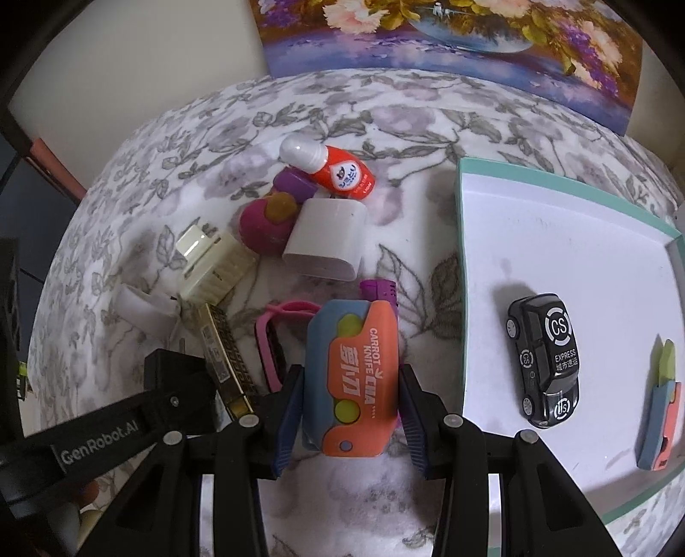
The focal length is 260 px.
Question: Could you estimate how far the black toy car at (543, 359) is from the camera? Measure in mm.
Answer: approximately 97mm

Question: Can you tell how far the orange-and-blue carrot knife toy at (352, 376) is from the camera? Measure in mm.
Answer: approximately 104mm

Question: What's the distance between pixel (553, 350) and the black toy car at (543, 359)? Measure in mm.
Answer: approximately 7mm

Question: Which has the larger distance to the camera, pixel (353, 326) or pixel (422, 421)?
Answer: pixel (353, 326)

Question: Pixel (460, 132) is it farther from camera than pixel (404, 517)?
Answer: yes

